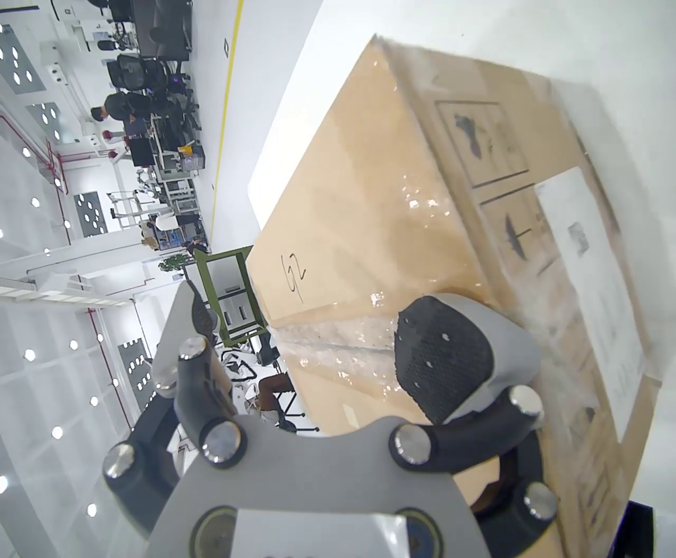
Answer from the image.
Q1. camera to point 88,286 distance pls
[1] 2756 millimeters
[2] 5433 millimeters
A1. 2

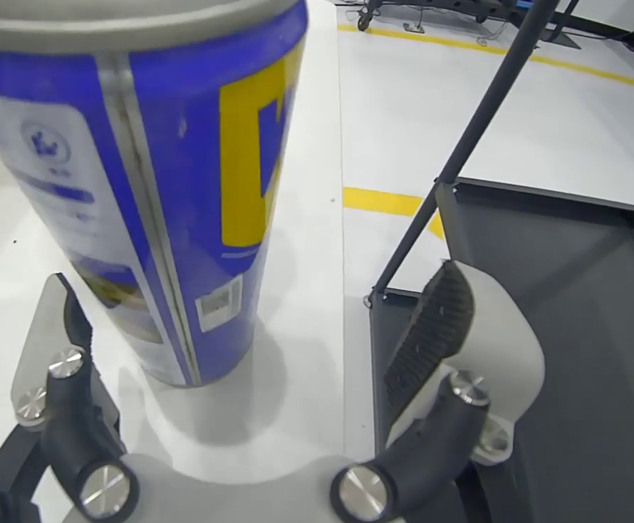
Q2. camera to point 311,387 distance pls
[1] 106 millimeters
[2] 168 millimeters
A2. 2

